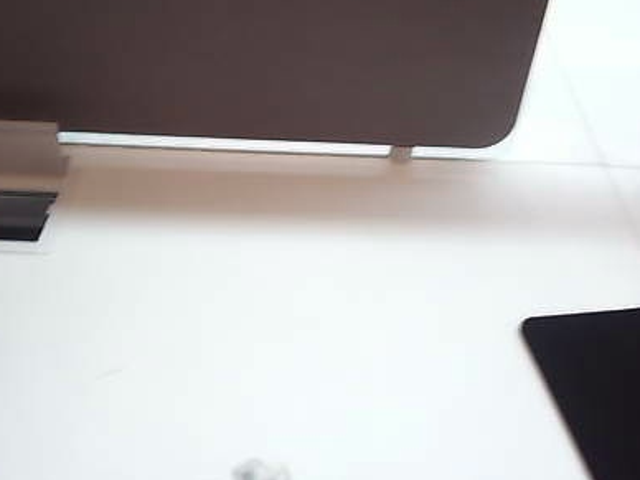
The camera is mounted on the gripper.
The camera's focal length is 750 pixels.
the spot at pixel column 142, row 398 depth (from camera): 525 millimetres
deeper object, the spot at pixel column 375, row 266 vs the spot at pixel column 205, row 139: The spot at pixel column 205, row 139
real distance the spot at pixel column 546, row 203 to the spot at pixel column 375, row 266: 191 millimetres
real distance the spot at pixel column 340, row 25 to the spot at pixel column 629, row 436: 388 millimetres
